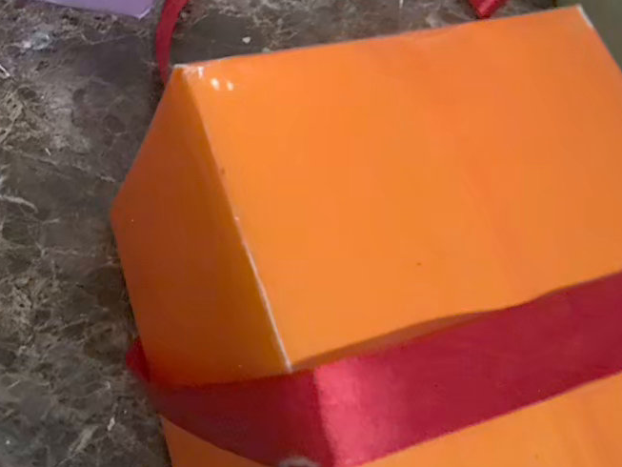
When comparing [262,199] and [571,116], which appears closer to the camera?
[262,199]

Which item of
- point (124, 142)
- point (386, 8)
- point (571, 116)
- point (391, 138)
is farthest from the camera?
point (386, 8)

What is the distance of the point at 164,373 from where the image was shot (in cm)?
22.1

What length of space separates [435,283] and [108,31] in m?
0.194

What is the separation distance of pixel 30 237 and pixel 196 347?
3.69 inches

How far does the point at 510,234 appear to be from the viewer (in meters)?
0.189

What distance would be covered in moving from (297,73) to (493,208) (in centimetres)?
5.9

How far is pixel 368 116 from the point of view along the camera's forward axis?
0.184 metres

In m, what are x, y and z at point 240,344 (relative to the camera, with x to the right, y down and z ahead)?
(-0.018, 0.026, 0.166)

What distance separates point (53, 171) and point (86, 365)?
0.077 meters

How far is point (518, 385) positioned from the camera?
17.2 centimetres

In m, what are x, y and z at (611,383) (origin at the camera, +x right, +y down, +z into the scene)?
(0.064, 0.031, 0.184)

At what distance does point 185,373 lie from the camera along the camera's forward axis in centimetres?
20.4

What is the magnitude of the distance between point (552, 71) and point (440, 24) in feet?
0.570

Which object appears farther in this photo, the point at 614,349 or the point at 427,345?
the point at 614,349

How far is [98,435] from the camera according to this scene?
0.229 m

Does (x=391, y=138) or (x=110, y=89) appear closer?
(x=391, y=138)

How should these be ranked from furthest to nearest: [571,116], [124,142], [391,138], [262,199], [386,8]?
[386,8]
[124,142]
[571,116]
[391,138]
[262,199]

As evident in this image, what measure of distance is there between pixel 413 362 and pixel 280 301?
0.031 meters

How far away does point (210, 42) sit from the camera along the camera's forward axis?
0.312 meters

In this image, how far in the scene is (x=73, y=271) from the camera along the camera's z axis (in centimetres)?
24.3

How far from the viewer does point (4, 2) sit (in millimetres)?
269

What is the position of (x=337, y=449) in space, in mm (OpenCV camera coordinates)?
(3, 41, 148)
